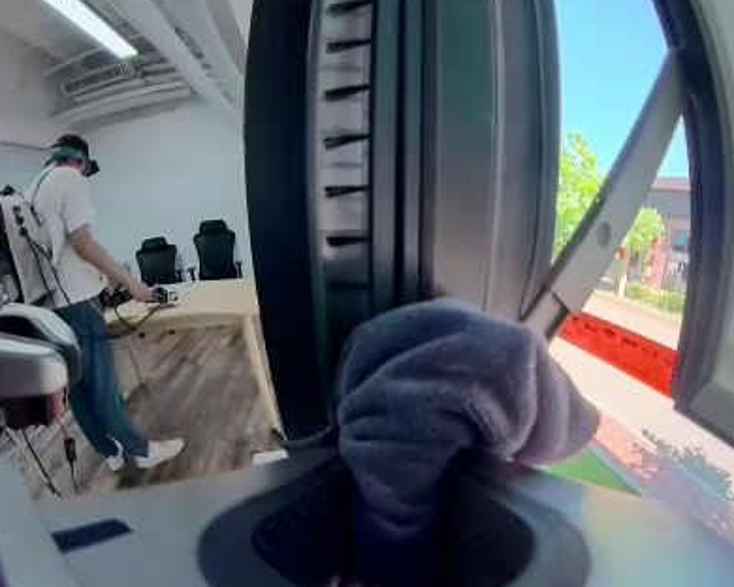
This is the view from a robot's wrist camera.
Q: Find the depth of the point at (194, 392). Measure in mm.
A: 2119 millimeters
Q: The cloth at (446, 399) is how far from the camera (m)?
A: 0.082 meters
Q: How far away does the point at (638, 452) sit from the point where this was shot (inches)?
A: 70.6 inches
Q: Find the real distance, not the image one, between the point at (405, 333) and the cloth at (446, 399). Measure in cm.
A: 2.7 centimeters
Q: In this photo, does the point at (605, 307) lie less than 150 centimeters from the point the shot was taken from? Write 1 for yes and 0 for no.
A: 0
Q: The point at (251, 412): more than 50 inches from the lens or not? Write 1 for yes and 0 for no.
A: 1
